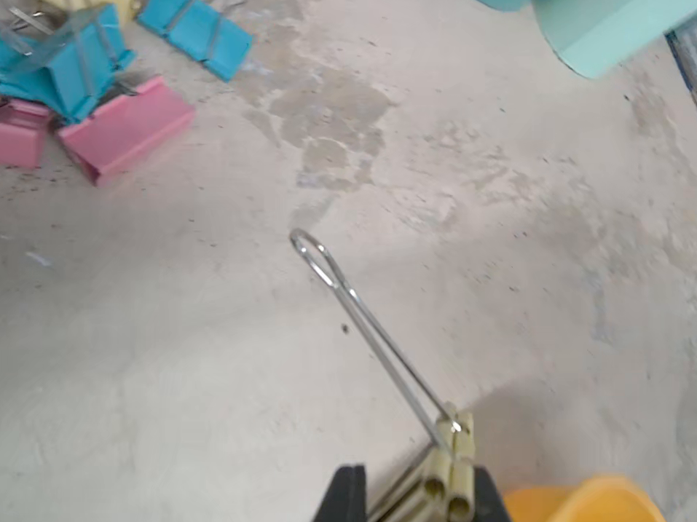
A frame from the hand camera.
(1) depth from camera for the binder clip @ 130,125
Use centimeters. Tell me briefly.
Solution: In this image, the depth of the binder clip @ 130,125 is roughly 21.4 centimetres.
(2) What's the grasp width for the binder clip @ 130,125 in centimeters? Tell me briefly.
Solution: From the image, the width of the binder clip @ 130,125 is estimated at 2.7 centimetres.
